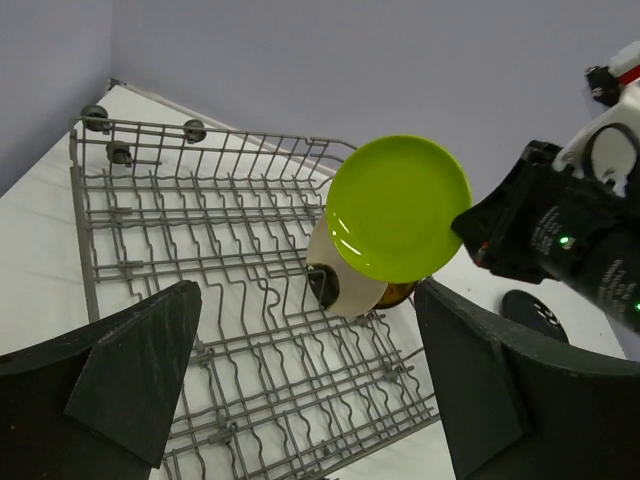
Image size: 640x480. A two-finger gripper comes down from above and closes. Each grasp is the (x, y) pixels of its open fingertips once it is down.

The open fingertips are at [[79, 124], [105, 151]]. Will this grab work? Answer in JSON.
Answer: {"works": true}

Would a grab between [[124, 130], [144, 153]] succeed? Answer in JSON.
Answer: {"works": true}

